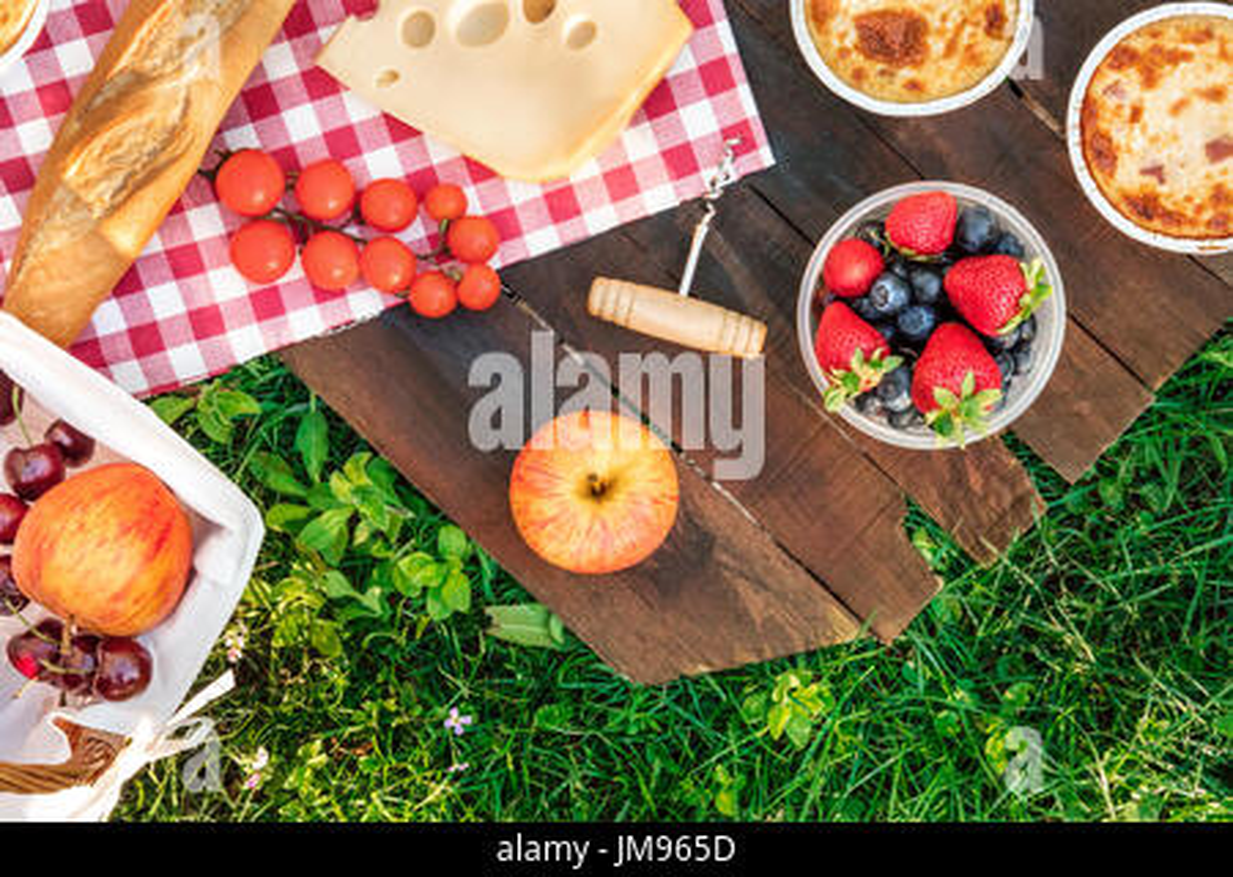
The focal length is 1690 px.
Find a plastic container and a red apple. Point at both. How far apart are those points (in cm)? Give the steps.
Plastic container: at (1042, 316), depth ≈ 76.2 cm
Red apple: at (105, 549), depth ≈ 73.2 cm
Gap in the image plane ≈ 42.5 cm
Depth gap = 76.2 − 73.2 = 3.0 cm
Straight-line distance = √(gap in the image plane² + depth gap²) = √(42.5² + 3.0²) = 42.6 cm
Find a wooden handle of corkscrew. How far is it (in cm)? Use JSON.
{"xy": [675, 319], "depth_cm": 75.4}
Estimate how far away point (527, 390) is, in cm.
80.5
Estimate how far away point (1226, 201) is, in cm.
77.0
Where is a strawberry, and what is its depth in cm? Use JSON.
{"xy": [957, 382], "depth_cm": 72.3}
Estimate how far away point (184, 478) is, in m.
0.758
